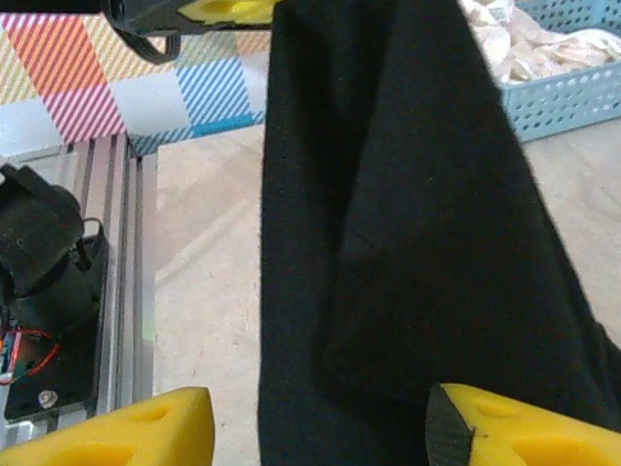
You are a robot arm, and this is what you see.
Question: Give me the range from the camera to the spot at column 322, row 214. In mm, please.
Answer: Around 99 millimeters.

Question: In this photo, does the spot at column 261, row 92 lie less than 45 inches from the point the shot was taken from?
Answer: Yes.

